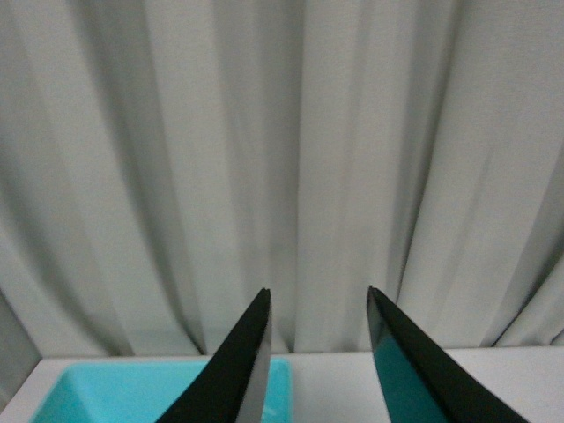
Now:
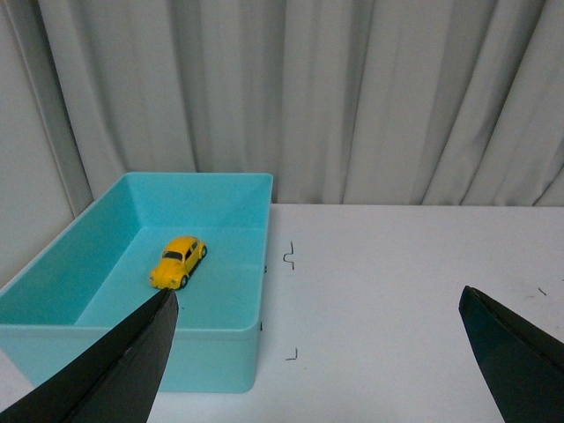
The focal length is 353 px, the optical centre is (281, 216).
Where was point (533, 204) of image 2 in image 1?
out of view
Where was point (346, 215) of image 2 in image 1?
hidden
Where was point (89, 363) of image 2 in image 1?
on the gripper
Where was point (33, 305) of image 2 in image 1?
out of view
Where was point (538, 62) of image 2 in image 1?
out of view
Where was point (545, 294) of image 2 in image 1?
out of view
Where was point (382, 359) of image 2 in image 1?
out of view
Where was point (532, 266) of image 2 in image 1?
out of view
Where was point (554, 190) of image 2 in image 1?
out of view
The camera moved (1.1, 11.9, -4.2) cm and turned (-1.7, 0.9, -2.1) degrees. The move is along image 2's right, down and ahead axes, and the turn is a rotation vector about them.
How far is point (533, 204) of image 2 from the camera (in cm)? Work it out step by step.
In image 1: out of view, so can't triangulate
Estimated depth ≈ 68.5 cm
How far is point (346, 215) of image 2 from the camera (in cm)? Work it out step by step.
In image 1: hidden, so can't triangulate
Estimated depth ≈ 66.8 cm
